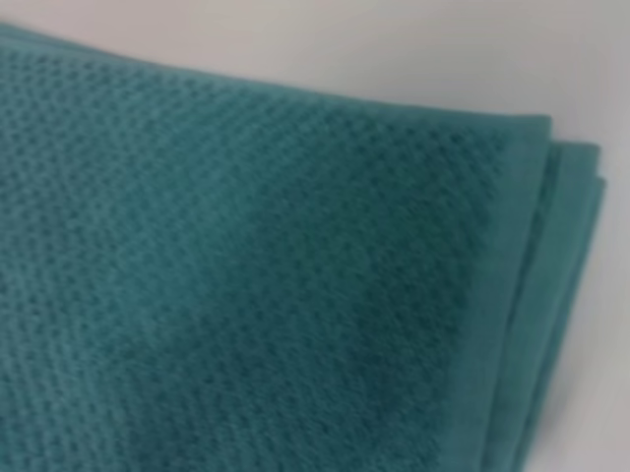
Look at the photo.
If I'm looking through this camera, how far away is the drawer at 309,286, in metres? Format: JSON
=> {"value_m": null}
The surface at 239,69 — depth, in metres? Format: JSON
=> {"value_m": 0.260}
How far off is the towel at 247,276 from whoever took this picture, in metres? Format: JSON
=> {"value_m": 0.253}
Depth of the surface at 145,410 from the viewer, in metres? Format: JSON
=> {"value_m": 0.253}
